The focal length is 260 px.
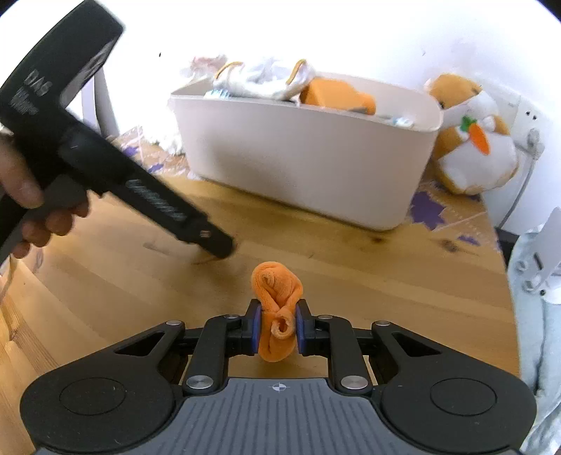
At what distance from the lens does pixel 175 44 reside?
38.2cm

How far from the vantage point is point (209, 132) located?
10.12 inches

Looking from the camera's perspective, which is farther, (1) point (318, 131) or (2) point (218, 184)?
(2) point (218, 184)

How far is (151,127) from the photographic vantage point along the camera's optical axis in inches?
16.05

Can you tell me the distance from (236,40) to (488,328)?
0.55 m

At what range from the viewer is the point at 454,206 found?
30.1 centimetres

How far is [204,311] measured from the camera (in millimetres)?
206

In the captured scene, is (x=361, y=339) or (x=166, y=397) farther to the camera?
(x=361, y=339)

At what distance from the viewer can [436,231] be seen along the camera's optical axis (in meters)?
0.27

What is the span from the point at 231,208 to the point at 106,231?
0.546 ft

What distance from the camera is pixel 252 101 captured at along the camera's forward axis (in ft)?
0.66

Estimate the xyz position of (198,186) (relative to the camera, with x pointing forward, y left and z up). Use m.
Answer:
(0.331, 0.106, 0.080)

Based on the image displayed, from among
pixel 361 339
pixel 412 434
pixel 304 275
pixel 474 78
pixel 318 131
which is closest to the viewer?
pixel 412 434

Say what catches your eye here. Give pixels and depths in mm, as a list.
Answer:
- rolled orange cloth [276,308]: 120 mm

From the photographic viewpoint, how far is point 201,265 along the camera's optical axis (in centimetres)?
24.0

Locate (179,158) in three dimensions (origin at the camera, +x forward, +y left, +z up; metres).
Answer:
(0.392, 0.162, 0.145)

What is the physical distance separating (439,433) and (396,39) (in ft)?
1.48

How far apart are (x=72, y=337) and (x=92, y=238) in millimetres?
139
